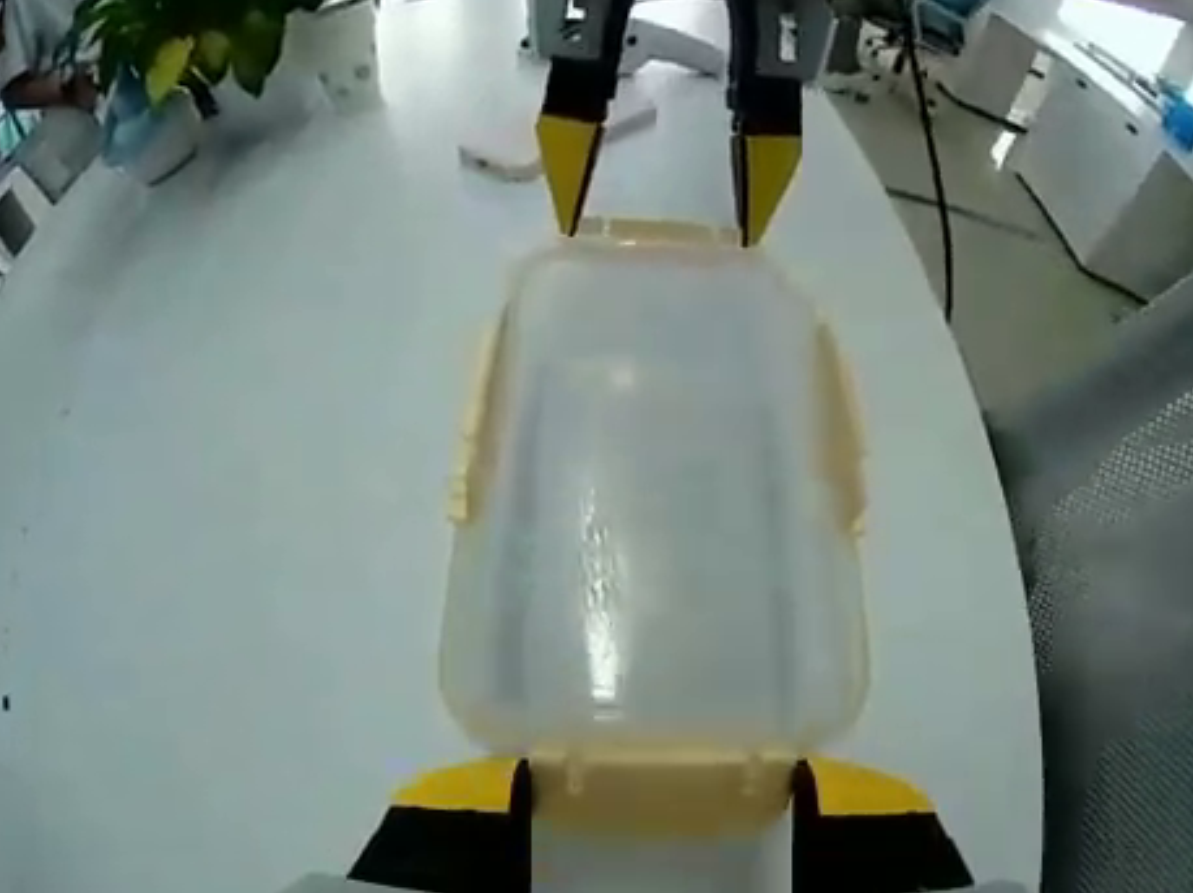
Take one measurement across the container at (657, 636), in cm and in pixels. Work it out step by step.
True size ≈ 15.5 cm
Opposite edges: (455, 515), (858, 537)
Size in the image = √((858 - 455)² + (537 - 515)²) = 404 px
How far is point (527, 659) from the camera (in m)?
0.173
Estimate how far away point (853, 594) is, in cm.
20.5
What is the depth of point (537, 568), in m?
0.186
